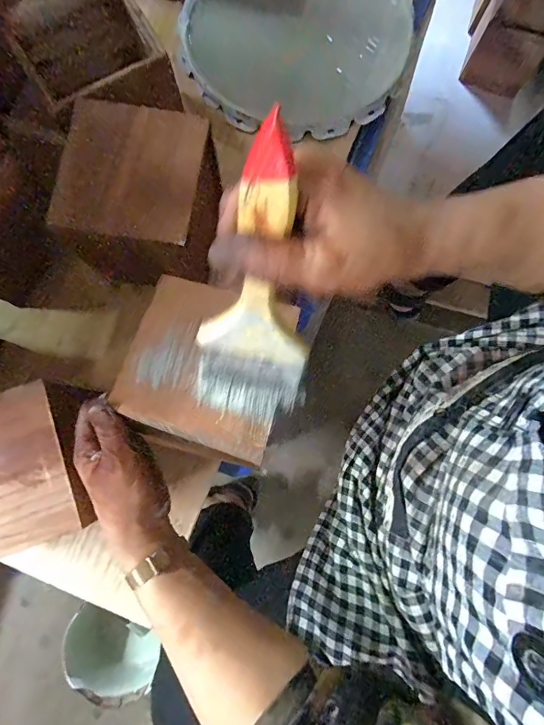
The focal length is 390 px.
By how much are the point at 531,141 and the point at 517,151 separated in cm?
1.7

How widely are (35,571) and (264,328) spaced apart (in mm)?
383

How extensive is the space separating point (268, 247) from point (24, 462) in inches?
10.61

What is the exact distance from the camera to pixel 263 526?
82.3cm

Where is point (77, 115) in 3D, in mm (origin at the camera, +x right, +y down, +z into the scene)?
(-181, -229, 360)

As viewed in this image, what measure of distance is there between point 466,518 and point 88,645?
2.521 ft

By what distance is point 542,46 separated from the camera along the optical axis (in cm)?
71.0

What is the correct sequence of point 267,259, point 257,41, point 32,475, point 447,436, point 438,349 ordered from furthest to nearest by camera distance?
1. point 257,41
2. point 438,349
3. point 447,436
4. point 32,475
5. point 267,259

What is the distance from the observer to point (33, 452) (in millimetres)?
310

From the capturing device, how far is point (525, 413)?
208 millimetres

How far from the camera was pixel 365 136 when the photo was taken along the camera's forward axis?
499mm

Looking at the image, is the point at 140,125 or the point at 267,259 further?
the point at 140,125

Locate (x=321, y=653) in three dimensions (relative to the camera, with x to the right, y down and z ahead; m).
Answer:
(0.048, 0.282, 0.376)

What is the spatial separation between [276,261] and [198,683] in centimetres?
28.4

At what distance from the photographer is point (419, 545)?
0.33 meters

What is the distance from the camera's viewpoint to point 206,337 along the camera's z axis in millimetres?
247

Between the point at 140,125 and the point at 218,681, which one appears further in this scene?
the point at 140,125

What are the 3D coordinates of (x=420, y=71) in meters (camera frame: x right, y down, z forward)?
(0.356, -0.696, 0.929)

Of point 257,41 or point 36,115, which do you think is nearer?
point 36,115

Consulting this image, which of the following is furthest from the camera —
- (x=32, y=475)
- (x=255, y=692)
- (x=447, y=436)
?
(x=447, y=436)

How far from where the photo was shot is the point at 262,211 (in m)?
0.17

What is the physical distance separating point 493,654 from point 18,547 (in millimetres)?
325

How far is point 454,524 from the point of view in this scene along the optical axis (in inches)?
9.01
